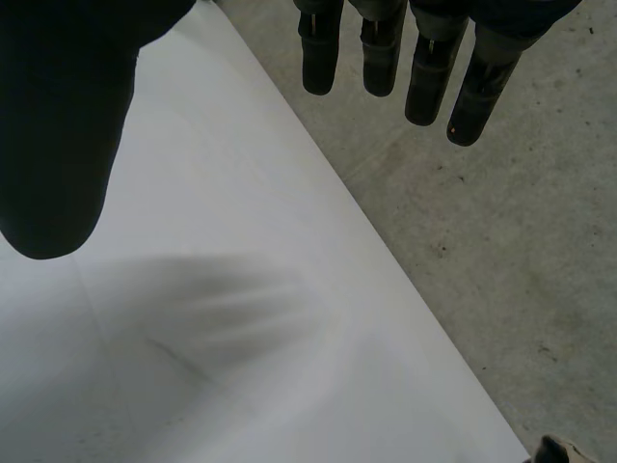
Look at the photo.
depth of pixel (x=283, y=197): 45.7 centimetres
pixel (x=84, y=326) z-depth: 18.0 centimetres
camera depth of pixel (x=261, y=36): 83.9 centimetres
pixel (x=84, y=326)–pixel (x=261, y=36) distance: 81.2 centimetres
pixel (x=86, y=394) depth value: 16.2 centimetres
